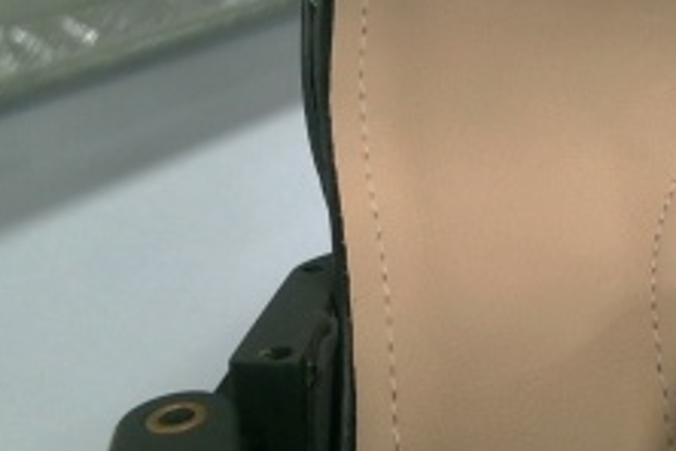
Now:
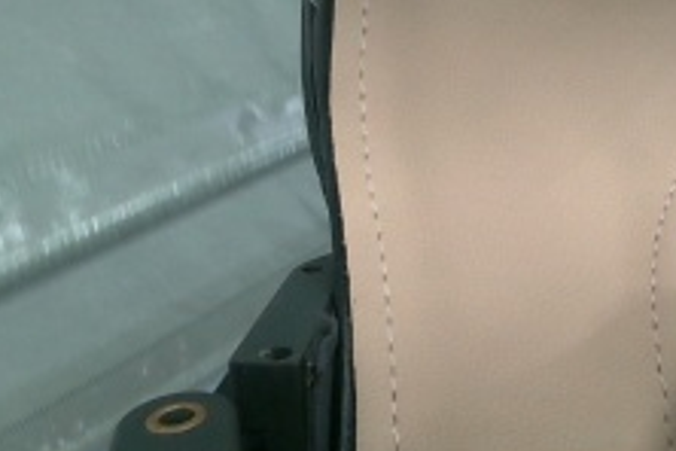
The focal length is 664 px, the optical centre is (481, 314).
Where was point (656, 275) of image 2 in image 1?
moved
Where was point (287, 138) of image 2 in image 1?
out of view
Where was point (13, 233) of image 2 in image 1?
out of view
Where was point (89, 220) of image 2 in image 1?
out of view
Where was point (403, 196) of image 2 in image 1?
moved
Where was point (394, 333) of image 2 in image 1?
moved
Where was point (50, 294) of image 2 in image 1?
out of view
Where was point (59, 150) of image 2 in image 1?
out of view
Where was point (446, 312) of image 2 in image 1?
moved
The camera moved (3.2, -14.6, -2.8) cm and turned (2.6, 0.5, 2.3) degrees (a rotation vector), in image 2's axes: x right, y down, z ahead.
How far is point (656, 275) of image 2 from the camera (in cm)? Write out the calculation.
Match in image 1: it moved, so can't triangulate
Depth ≈ 8.8 cm
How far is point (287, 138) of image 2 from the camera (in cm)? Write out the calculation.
Match in image 1: out of view, so can't triangulate
Depth ≈ 39.9 cm
